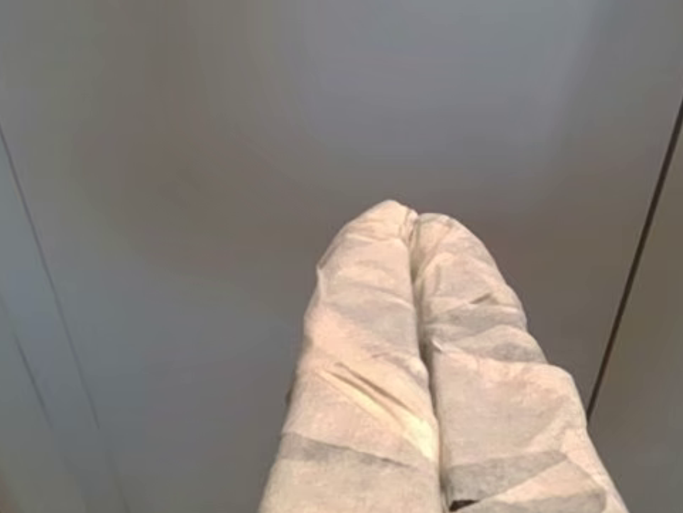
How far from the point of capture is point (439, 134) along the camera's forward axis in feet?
1.830

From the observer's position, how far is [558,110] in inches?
21.18

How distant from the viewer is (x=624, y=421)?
29.93 inches

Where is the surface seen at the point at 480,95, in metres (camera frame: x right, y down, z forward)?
(0.079, -0.091, 0.533)

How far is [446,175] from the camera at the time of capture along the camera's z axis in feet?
1.905

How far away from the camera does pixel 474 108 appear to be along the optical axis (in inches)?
21.29

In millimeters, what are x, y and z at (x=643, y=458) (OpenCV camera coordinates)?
(262, 176, 799)

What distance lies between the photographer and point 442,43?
510 mm

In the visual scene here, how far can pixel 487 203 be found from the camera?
596mm

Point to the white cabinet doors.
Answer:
(298, 56)

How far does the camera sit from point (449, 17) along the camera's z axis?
498 mm
